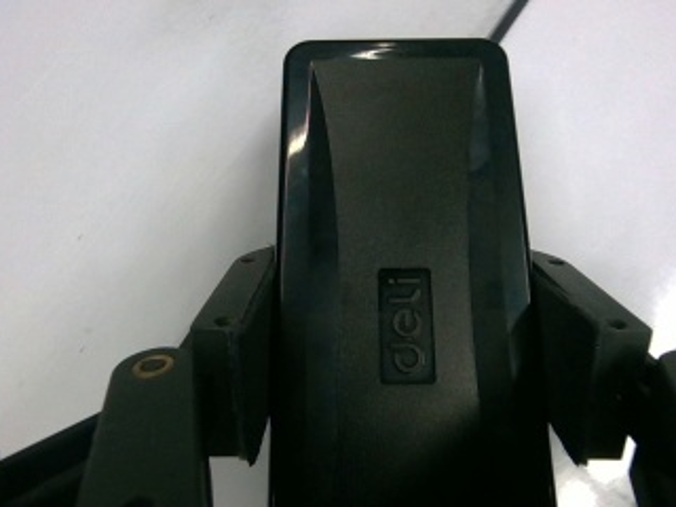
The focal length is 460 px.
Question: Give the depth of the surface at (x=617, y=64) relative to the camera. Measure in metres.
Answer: 0.125 metres

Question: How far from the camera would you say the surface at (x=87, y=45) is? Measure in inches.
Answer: 6.2 inches

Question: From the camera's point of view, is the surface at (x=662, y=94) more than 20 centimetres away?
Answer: no

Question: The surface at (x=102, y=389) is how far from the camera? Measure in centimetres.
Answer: 12.8 centimetres

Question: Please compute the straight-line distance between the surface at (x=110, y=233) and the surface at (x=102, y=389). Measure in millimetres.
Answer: 45 millimetres

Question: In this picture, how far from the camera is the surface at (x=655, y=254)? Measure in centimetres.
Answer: 11.1 centimetres

